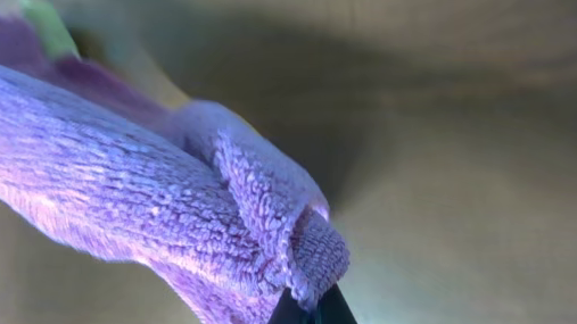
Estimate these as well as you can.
Let me know the depth of pixel (364, 262). I need it in millimeters.
281
camera to pixel (479, 94) longer than camera to pixel (11, 217)? (yes/no)
No.
Say whether pixel (62, 290) sits closer to the lens than pixel (365, 117) does. (yes/no)
No.
How far apart, point to point, are pixel (175, 22) and pixel (11, 217) (millimeters)?
301
Do you think pixel (175, 22) or pixel (346, 24) is closer to the camera?
pixel (346, 24)
How far is it from pixel (346, 24) over to pixel (364, 262) (millimeters)?
207
